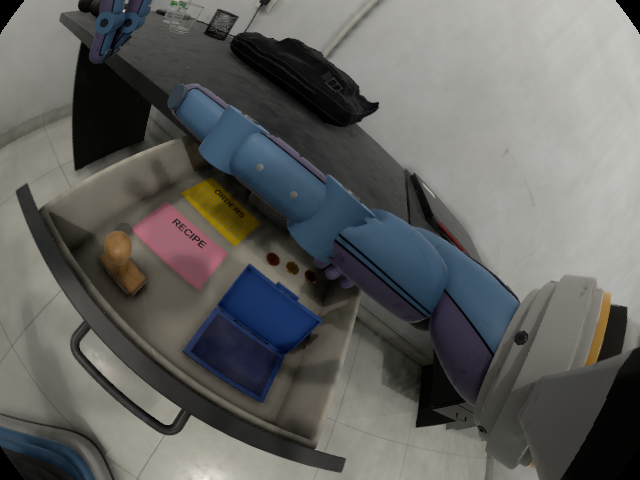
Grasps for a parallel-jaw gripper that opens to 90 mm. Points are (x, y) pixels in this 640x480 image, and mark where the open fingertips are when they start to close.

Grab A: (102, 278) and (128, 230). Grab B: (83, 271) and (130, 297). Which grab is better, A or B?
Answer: A

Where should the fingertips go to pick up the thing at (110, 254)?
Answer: [[98, 260], [141, 250]]

